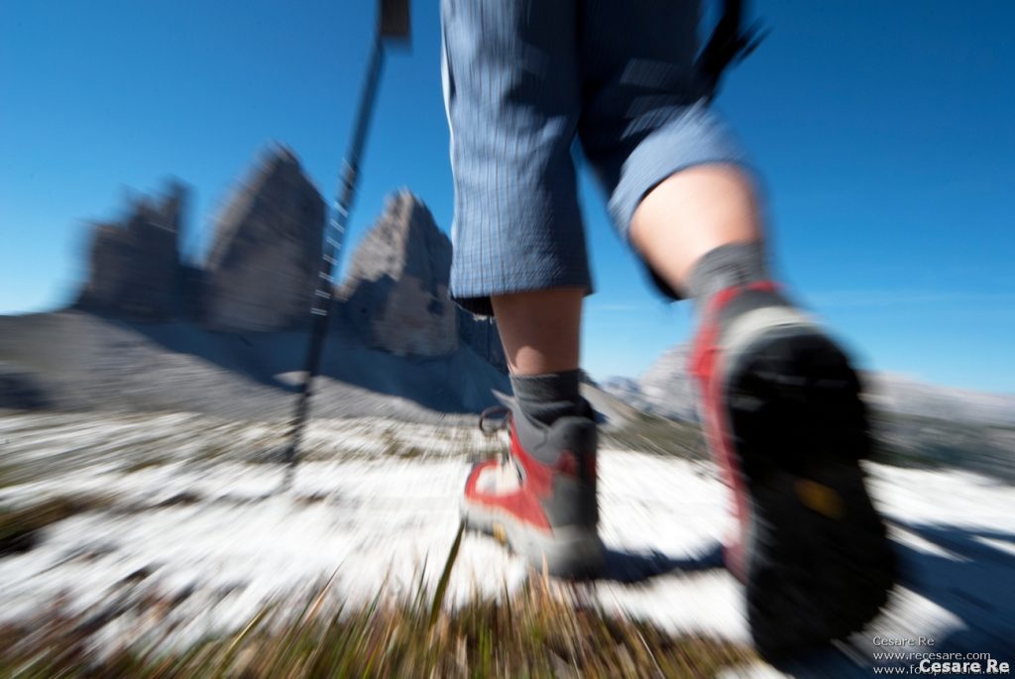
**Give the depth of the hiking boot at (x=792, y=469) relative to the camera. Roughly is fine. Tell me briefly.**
Roughly 0.39 m from the viewpoint.

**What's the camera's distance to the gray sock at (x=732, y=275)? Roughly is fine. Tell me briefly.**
Close to 0.44 m.

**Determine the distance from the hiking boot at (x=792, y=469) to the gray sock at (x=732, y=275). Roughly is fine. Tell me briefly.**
Around 0.16 m.

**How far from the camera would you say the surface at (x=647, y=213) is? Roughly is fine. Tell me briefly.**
0.52 m, roughly.

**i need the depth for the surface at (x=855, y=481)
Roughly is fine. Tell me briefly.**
0.39 m from the camera.

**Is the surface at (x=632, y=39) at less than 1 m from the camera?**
Yes.

